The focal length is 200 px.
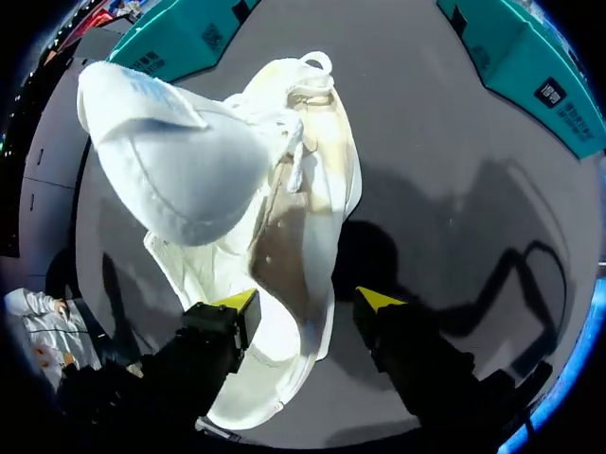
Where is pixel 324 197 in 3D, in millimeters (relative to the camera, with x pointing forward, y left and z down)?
(112, -9, -12)

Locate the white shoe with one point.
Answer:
(285,189)

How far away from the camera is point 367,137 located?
173mm

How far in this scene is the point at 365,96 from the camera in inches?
6.96

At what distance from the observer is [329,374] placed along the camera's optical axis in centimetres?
16.2

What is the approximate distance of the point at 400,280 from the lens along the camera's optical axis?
159 millimetres

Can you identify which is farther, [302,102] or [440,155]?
[440,155]

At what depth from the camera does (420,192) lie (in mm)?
161

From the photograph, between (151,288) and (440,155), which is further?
(151,288)

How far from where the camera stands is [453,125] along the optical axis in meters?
0.156

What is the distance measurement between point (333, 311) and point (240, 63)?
33.3cm

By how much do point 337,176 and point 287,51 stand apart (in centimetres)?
21.9

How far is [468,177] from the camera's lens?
5.92 inches

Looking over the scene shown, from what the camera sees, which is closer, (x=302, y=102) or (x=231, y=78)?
(x=302, y=102)

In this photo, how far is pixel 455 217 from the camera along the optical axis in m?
0.152

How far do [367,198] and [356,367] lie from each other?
170mm

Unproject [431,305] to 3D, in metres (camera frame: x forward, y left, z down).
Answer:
(0.150, -0.117, 0.083)

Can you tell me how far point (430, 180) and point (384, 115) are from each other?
3.04 inches
